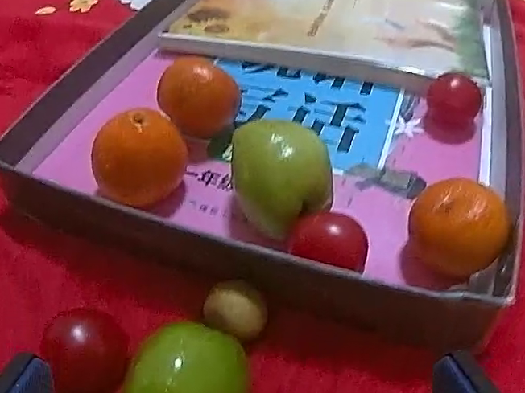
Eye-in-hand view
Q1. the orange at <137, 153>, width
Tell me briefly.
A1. About 4.0 centimeters.

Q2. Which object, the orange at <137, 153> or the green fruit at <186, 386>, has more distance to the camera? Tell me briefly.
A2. Probably the orange.

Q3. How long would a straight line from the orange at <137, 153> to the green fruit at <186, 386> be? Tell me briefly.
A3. Best guess: 9.6 centimeters.

